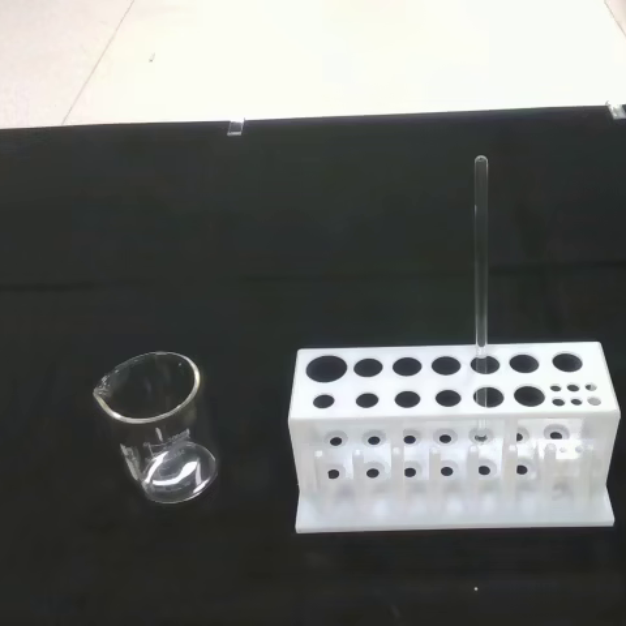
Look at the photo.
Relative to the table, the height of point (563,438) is 0.05 m.
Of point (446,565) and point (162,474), point (446,565) is lower.
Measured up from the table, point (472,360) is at 0.09 m.
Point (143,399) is 0.07 m above the table.
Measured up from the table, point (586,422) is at 0.08 m.
